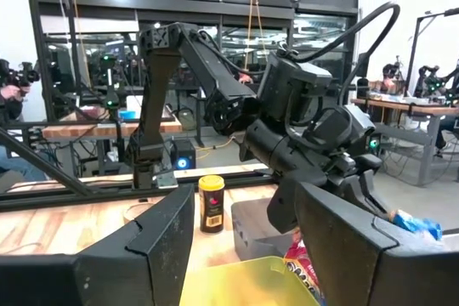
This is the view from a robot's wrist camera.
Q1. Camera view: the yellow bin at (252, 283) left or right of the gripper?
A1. I'm going with right.

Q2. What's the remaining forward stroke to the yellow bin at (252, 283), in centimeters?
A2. Around 19.2 centimeters to go.

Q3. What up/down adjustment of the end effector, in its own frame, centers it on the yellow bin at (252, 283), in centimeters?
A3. Move the gripper 24.3 centimeters down.

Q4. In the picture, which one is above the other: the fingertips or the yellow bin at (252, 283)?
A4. The fingertips appear above the yellow bin at (252, 283) in the picture.

